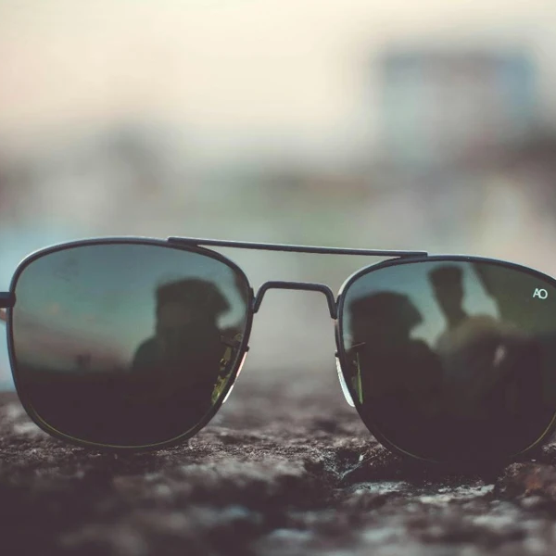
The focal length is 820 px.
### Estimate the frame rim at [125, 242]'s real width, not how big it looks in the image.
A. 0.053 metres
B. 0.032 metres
A

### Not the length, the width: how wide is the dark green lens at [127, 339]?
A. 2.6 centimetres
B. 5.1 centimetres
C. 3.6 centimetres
B

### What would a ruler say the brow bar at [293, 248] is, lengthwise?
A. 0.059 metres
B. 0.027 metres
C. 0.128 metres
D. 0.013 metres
A

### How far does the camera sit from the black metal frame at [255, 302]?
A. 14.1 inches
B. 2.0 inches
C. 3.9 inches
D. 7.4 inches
D

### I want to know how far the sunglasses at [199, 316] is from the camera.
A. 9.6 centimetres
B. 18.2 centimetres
B

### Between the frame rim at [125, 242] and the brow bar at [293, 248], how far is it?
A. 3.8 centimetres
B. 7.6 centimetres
A

